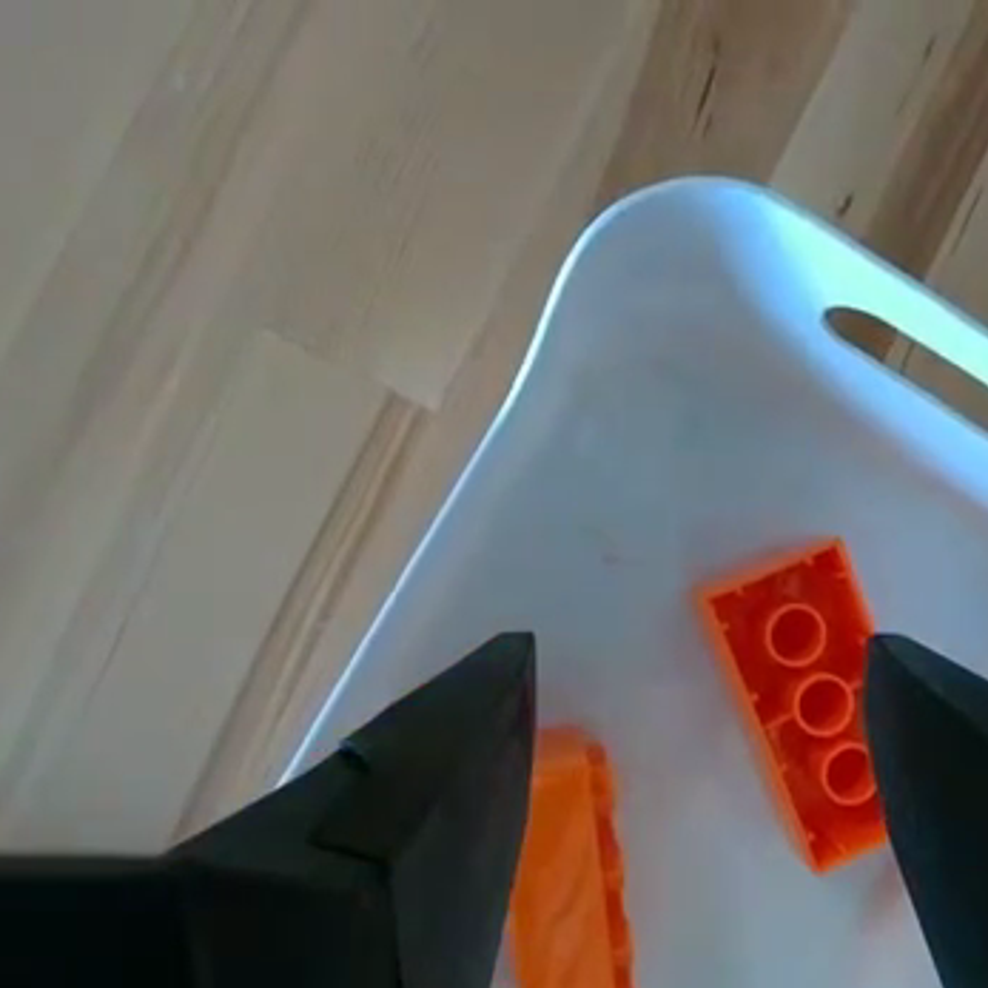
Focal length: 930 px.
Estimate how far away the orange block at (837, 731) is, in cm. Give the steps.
True span ≈ 6.4 cm
Endpoints: (766, 564), (884, 842)
Span in pixels = √((884 − 766)² + (842 − 564)²) = 302 px
Depth = focal length × true span ÷ span in pixels = 930 × 6.4 ÷ 302 = 19.7 cm
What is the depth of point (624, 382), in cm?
20.8
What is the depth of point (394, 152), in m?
0.20
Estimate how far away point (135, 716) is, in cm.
19.8
